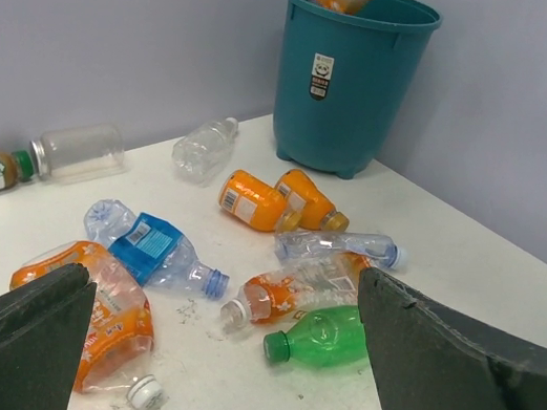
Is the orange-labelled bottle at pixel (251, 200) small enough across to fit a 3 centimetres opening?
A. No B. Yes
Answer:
A
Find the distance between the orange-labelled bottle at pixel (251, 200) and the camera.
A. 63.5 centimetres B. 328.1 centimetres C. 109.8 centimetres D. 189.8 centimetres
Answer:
A
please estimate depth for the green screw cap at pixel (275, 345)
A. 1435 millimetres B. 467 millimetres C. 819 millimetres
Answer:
B
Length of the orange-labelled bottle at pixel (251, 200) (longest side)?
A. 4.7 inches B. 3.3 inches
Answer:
A
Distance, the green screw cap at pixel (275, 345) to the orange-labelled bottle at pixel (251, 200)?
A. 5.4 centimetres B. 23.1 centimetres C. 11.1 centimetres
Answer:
B
